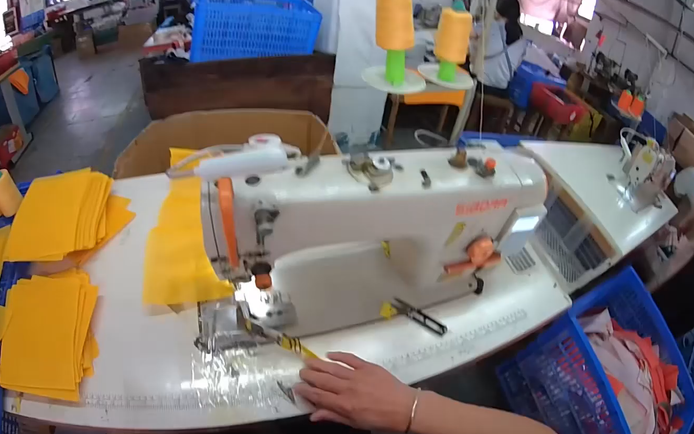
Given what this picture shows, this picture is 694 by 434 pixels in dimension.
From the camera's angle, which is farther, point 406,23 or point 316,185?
point 406,23

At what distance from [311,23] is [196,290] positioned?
133.0 centimetres

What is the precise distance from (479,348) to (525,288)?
0.609ft

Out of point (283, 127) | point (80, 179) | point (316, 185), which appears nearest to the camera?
point (316, 185)

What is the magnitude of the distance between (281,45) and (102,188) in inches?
44.83

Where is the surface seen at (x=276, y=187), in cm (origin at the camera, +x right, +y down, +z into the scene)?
(-7.2, -3.0, 32.5)

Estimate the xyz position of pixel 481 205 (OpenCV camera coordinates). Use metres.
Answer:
(0.185, -0.015, 0.415)

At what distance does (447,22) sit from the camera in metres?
0.518

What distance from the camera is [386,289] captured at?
20.17 inches

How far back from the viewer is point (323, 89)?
5.072ft

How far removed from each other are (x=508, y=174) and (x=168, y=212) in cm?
57.9

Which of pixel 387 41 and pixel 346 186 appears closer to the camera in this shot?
pixel 346 186

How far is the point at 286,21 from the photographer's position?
1248mm

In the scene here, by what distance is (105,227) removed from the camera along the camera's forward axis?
1.576 feet

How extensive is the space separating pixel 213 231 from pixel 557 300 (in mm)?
631

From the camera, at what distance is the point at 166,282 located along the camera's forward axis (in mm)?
449

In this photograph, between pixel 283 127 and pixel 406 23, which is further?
pixel 283 127

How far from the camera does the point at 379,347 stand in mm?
444

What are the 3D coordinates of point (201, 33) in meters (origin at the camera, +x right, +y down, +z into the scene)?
(-0.629, -0.811, 1.149)

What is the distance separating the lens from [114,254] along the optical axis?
1.500ft

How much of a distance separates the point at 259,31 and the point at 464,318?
4.452 ft

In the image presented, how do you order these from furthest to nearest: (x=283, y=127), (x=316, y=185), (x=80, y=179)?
(x=283, y=127)
(x=80, y=179)
(x=316, y=185)

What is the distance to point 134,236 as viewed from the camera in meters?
0.499
